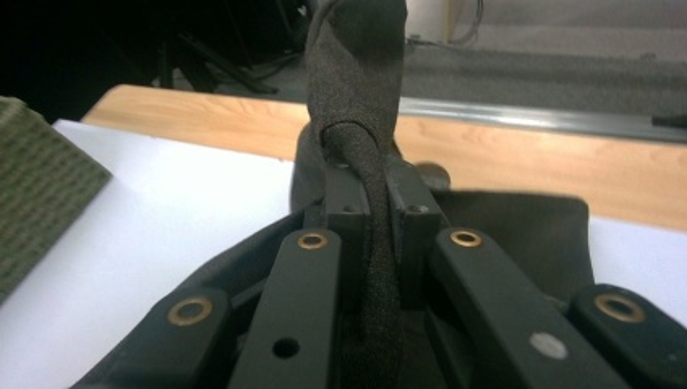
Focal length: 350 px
[request] Distance of point column 200, row 59 relative to point column 180, row 47?
1: 3 inches
2: 5 inches
3: 9 inches
4: 6 inches
[reply] 1
[request] Distance of point column 101, row 336 relative to point column 600, row 365?
1: 15 inches
2: 8 inches
3: 4 inches
[reply] 1
[request] Distance of point column 603, row 81 relative to point column 456, row 252?
1: 27 inches
2: 13 inches
3: 114 inches
4: 55 inches
[reply] 4
[request] How far away from the viewer does point column 200, row 59 sit?
1: 127 inches
2: 85 inches
3: 191 inches
4: 56 inches
[reply] 4
[request] What's the camera depth reading for point column 180, row 47?
1: 244 inches
2: 25 inches
3: 115 inches
4: 54 inches
[reply] 4
[request] Of the two, point column 600, row 365 and point column 603, row 81, which is closest to the camera?
1: point column 600, row 365
2: point column 603, row 81
[reply] 1
[request] what is distance of point column 456, row 252 to the camera
1: 4 inches
2: 3 inches
[reply] 2
[request] Say the depth of point column 101, row 336.
1: 12 inches
2: 23 inches
3: 7 inches
4: 3 inches
[reply] 1
